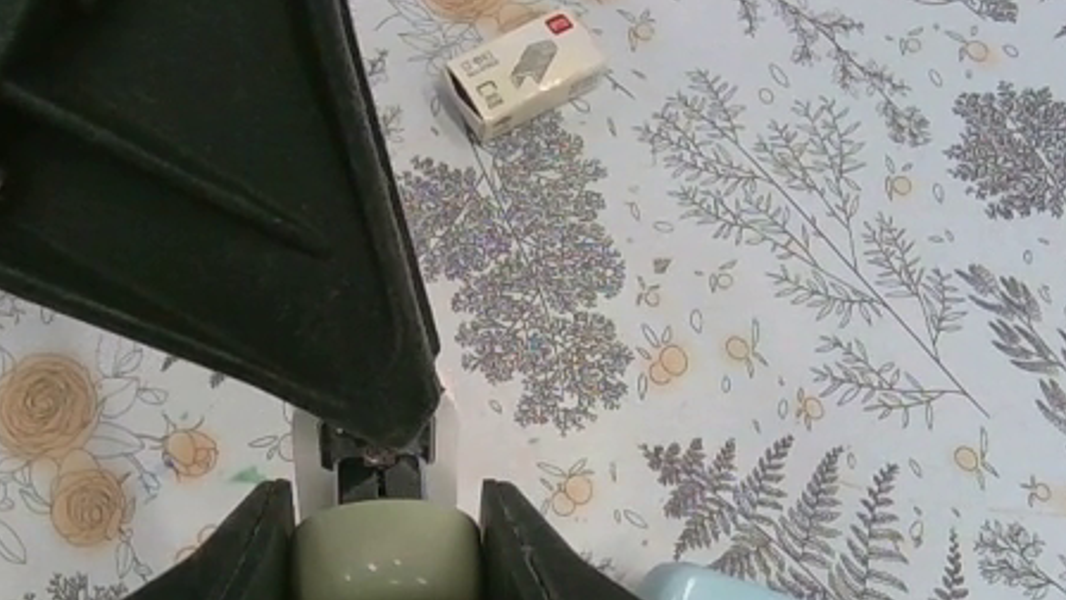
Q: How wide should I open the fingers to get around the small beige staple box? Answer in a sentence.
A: The small beige staple box has a width of 3.2 cm.
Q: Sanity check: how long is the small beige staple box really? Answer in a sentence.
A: Along its longest axis, the small beige staple box measures 5.7 cm.
